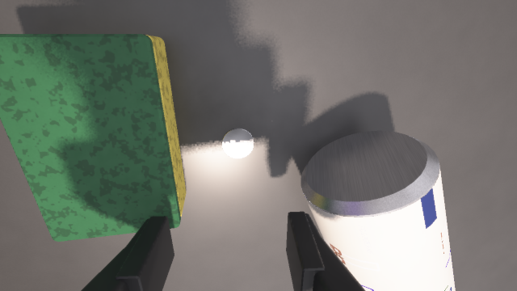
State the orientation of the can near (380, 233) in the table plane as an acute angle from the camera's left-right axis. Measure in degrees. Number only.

66

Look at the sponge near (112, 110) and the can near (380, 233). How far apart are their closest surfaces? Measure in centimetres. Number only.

6.5

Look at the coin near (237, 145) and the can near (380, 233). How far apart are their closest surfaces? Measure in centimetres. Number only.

3.3

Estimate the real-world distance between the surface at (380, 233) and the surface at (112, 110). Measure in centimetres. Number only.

12.2

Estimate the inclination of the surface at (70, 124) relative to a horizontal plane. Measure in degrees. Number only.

0

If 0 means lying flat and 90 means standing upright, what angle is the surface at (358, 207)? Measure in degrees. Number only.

53

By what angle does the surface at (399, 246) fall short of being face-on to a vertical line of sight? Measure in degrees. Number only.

10

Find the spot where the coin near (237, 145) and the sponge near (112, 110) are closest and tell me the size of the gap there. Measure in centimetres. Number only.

2.4

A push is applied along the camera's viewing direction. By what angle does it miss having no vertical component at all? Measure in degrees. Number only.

66

